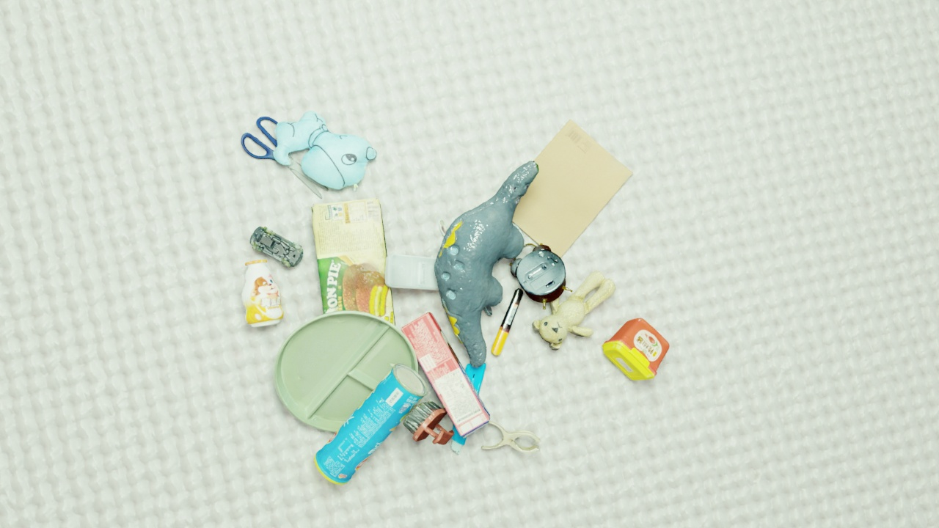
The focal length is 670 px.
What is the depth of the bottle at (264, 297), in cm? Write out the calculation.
Opposite edges: (253, 260), (266, 326)
Real span parallel to the image plane ≈ 11.0 cm
Apparent span = √((266 − 253)² + (326 − 260)²) = 67 px
Depth = focal length × real span ÷ apparent span = 670 × 11.0 ÷ 67 = 110.0 cm
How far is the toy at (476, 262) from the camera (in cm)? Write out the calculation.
Opposite edges: (536, 163), (470, 363)
Real span parallel to the image plane ≈ 34.6 cm
Apparent span = √((536 − 470)² + (363 − 163)²) = 211 px
Depth = focal length × real span ÷ apparent span = 670 × 34.6 ÷ 211 = 109.9 cm
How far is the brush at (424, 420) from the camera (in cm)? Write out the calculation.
Opposite edges: (409, 431), (453, 431)
Real span parallel to the image plane ≈ 7.1 cm
Apparent span = 453 − 409 = 44 px
Depth = focal length × real span ÷ apparent span = 670 × 7.1 ÷ 44 = 108.1 cm
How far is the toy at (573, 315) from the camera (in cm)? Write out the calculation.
Opposite edges: (541, 337), (614, 284)
Real span parallel to the image plane ≈ 15.6 cm
Apparent span = √((614 − 541)² + (337 − 284)²) = 90 px
Depth = focal length × real span ÷ apparent span = 670 × 15.6 ÷ 90 = 116.1 cm
